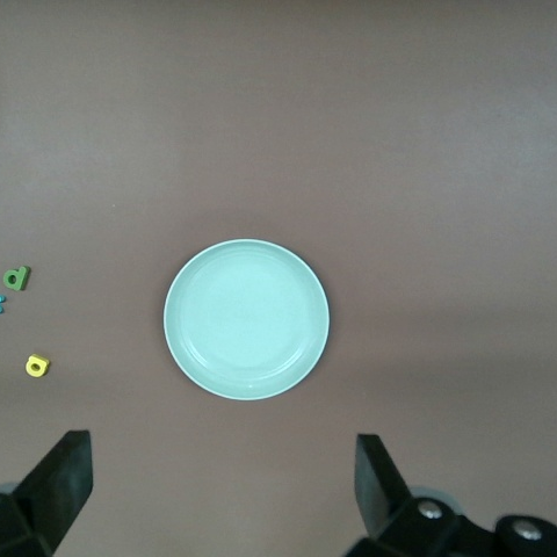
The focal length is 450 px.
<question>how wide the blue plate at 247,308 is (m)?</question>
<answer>Around 0.199 m across.</answer>
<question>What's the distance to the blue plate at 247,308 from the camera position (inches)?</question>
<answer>The camera is 22.0 in from the blue plate at 247,308.</answer>
